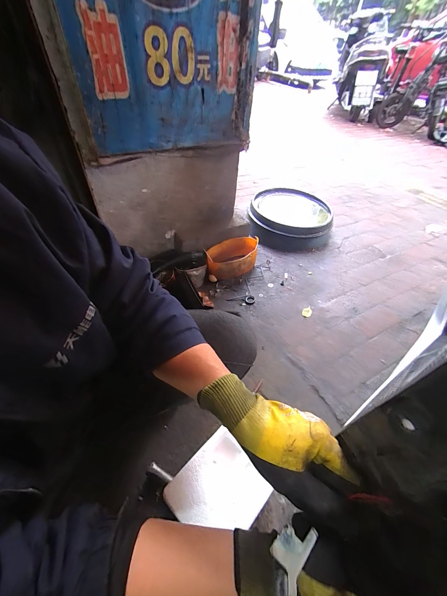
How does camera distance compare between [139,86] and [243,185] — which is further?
[243,185]

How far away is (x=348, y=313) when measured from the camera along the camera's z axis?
930 millimetres

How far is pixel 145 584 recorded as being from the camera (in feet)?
0.73

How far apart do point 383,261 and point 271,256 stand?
539 millimetres

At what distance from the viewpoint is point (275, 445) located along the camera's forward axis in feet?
0.79

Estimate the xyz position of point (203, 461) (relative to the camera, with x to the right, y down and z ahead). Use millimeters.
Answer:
(-39, 320, 484)

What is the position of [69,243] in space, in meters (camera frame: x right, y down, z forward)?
(-0.135, -0.048, 0.216)

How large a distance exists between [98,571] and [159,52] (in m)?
0.89

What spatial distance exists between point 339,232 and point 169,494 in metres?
1.32

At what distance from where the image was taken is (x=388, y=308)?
940 mm

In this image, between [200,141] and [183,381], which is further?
[200,141]

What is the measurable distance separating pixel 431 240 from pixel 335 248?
572mm

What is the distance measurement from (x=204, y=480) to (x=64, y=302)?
0.43 m

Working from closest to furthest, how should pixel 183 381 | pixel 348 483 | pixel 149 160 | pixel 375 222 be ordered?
pixel 348 483, pixel 183 381, pixel 149 160, pixel 375 222

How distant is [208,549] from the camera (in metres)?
0.25

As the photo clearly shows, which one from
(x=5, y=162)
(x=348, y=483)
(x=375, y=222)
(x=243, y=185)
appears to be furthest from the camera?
(x=243, y=185)

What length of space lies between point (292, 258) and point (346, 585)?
40.86 inches

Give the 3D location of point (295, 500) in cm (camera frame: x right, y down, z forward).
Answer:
(6.8, 19.1, 23.2)

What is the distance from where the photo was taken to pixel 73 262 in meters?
0.22

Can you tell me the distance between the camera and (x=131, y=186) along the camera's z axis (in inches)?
29.65

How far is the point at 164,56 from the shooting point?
22.87 inches

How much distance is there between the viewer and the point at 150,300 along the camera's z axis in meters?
0.34

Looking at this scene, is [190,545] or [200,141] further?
[200,141]
